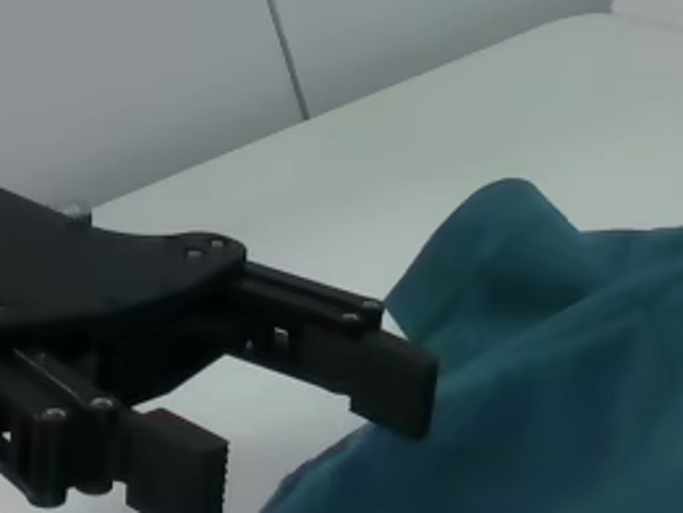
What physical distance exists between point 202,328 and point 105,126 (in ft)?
1.76

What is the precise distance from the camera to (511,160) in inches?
28.66

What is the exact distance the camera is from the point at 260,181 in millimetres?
810

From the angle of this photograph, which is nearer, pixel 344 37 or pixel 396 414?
pixel 396 414

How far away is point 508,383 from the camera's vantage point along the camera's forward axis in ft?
1.61

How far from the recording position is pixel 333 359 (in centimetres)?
37.2

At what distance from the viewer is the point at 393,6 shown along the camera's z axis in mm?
924

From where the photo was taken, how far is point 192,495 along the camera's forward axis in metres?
0.29

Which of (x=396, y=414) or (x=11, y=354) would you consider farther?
(x=396, y=414)

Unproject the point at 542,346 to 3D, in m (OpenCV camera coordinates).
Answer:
(0.063, 0.028, 0.507)

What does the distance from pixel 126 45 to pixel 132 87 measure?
2.4 cm

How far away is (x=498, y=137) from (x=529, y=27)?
21.2 cm

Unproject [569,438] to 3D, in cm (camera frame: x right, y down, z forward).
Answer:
(6.6, 5.2, 47.1)

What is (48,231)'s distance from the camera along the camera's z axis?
0.38 meters

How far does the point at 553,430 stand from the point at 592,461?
2.0 cm

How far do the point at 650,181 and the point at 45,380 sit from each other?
403 millimetres

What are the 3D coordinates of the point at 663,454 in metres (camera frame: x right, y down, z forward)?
(0.088, 0.054, 0.450)

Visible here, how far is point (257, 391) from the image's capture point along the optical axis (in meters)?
0.59

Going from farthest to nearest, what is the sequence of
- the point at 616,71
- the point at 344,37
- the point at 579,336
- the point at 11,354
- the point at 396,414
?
1. the point at 344,37
2. the point at 616,71
3. the point at 579,336
4. the point at 396,414
5. the point at 11,354

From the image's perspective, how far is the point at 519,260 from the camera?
1.810ft

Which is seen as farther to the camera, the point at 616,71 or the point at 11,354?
the point at 616,71

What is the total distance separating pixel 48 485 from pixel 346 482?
0.19 m

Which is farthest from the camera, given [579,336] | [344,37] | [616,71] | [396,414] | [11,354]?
[344,37]
